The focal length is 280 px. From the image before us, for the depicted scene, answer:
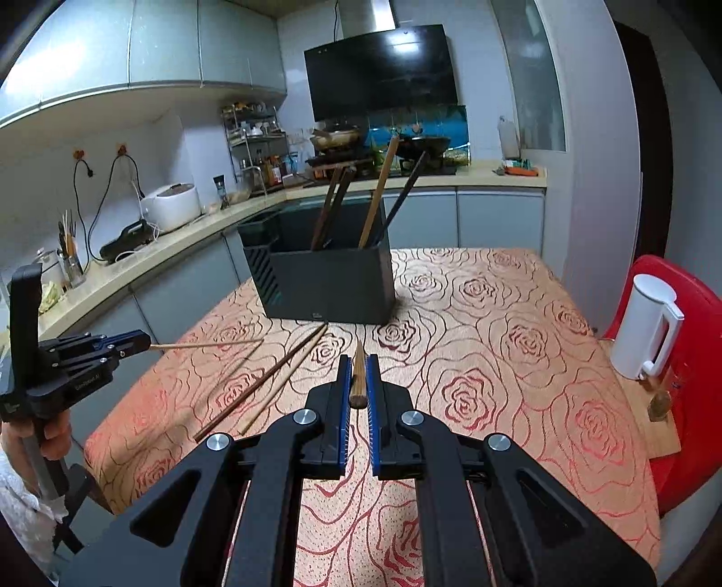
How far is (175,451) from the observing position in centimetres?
22.1

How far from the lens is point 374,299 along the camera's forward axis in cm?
36.7

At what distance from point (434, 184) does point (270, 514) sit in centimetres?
116.4

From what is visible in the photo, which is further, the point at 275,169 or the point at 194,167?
the point at 275,169

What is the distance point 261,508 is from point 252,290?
560 mm

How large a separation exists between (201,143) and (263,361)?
1378 mm

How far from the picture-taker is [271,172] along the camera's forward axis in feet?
4.875

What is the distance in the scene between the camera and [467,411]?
23.6cm

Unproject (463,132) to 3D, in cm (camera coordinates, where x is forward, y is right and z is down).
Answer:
(131.4, 59.9, -93.5)

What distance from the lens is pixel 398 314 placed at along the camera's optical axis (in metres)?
0.403

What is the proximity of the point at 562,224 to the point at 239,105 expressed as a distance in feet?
5.500

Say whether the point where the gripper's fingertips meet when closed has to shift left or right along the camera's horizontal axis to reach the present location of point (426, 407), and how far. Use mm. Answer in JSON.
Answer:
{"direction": "right", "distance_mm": 65}

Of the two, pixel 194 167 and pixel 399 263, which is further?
pixel 194 167

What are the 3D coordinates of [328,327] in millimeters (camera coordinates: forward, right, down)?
(400, -44, 45)

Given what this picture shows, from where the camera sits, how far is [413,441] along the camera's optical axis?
0.072m

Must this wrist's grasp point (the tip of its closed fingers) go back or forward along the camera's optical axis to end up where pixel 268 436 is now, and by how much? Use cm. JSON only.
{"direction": "back", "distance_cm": 6.0}

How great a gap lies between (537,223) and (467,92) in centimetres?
88.8

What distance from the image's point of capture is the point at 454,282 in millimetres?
456

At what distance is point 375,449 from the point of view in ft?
0.232

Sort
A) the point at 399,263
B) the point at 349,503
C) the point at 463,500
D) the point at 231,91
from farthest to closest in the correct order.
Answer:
the point at 231,91 > the point at 399,263 > the point at 349,503 > the point at 463,500

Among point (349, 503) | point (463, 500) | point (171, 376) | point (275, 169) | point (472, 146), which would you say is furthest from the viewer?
point (275, 169)

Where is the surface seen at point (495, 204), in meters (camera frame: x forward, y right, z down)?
(0.987, 0.555, -0.370)

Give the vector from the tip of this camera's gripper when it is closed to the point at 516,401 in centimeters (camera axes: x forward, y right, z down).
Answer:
(10.0, 15.5, 6.8)

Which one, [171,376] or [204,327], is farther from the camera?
[204,327]

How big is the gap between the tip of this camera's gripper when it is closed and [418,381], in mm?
175

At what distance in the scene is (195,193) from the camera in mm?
1070

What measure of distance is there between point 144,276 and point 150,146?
1002mm
